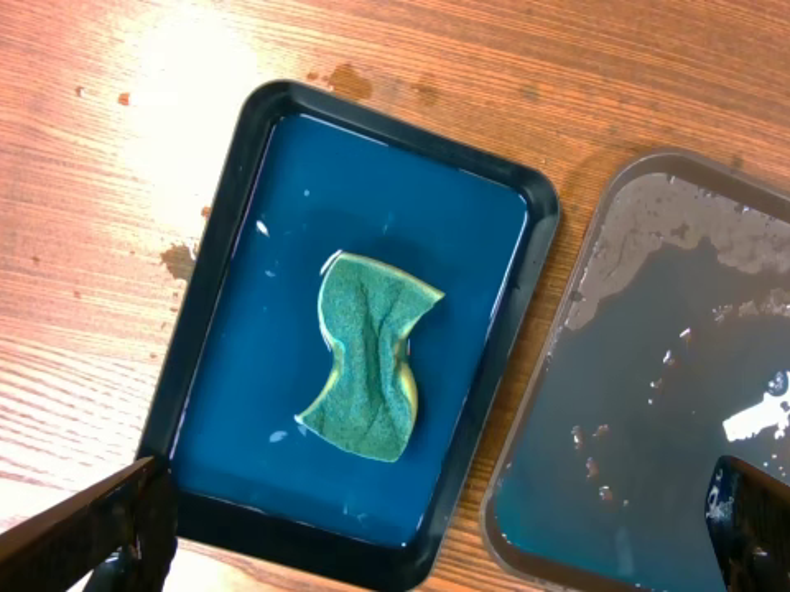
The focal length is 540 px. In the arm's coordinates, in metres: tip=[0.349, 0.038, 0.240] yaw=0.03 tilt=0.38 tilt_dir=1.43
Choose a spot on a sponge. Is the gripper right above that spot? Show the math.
Sponge: pixel (372, 301)
Spot straight below the gripper: (415, 322)
Gap right in the image ≈ -0.025 m
Gap up in the image ≈ 0.013 m
Image right, in the arm's axes = (cos(yaw), sin(yaw)) = (cos(0.03), sin(0.03)) = (1.000, 0.030)
Image up, in the arm's axes = (-sin(yaw), cos(yaw)) = (-0.030, 1.000)
Move = gap right × image right + gap up × image up = -0.025 × (1.000, 0.030) + 0.013 × (-0.030, 1.000) = (-0.025, 0.012) m
New position = tip + move = (0.349, 0.038) + (-0.025, 0.012) = (0.324, 0.050) m
Distance to move = √((-0.025)² + 0.012²) = 0.028 m
Lined up (within 0.02 m)? 0.028 ≥ 0.02, so no
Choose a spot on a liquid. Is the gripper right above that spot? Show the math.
Liquid: pixel (354, 196)
Spot straight below the gripper: (415, 322)
Gap right in the image ≈ -0.038 m
Gap up in the image ≈ 0.076 m
Image right, in the arm's axes = (cos(yaw), sin(yaw)) = (cos(0.03), sin(0.03)) = (1.000, 0.030)
Image up, in the arm's axes = (-sin(yaw), cos(yaw)) = (-0.030, 1.000)
Move = gap right × image right + gap up × image up = -0.038 × (1.000, 0.030) + 0.076 × (-0.030, 1.000) = (-0.040, 0.075) m
New position = tip + move = (0.349, 0.038) + (-0.040, 0.075) = (0.309, 0.113) m
Distance to move = √((-0.040)² + 0.075²) = 0.085 m
Lined up (within 0.02 m)? 0.085 ≥ 0.02, so no
